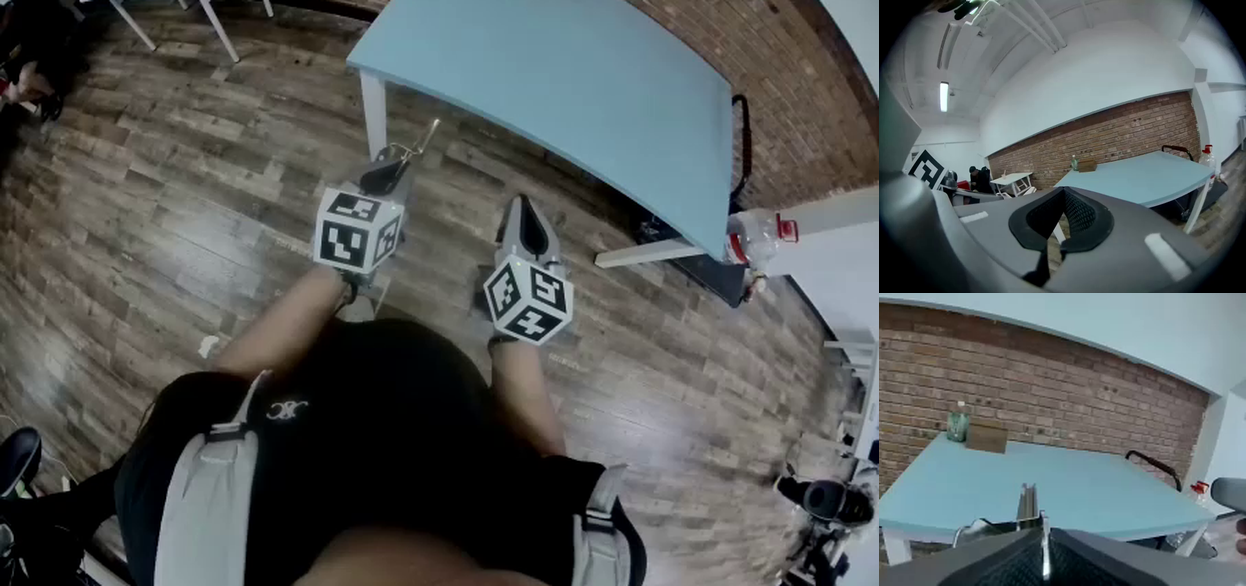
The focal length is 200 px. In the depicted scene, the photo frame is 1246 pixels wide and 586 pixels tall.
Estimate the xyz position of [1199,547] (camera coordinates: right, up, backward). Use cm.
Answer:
(112.9, -89.1, -143.9)

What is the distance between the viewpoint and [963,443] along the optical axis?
0.939 meters

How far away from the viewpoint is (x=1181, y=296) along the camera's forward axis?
46.31 inches

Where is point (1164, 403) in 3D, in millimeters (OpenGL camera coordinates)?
(807, 275, -1517)

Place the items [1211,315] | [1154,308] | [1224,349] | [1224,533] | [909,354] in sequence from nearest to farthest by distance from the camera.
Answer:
[909,354], [1154,308], [1211,315], [1224,349], [1224,533]

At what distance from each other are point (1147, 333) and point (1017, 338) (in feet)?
2.664

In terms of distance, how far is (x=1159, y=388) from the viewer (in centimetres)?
146.4

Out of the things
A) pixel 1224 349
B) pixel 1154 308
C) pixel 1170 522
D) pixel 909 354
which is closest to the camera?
pixel 1170 522

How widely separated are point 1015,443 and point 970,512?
709 mm

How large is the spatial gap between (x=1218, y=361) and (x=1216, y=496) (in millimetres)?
1883

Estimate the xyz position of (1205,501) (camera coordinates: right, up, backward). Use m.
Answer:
(1.169, -0.510, -1.480)

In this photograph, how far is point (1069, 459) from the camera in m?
1.107

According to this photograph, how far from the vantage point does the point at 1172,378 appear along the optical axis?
4.869 ft

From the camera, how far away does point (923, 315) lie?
2.750 ft

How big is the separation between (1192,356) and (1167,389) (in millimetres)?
317

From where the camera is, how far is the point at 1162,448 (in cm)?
162.1

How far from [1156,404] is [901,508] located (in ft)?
5.293

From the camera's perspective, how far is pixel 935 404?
3.251 feet

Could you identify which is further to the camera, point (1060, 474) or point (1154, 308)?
point (1154, 308)

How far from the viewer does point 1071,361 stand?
3.890 feet

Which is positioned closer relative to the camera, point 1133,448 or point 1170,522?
point 1170,522

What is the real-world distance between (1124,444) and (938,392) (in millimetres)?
1263

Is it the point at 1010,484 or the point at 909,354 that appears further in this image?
the point at 909,354
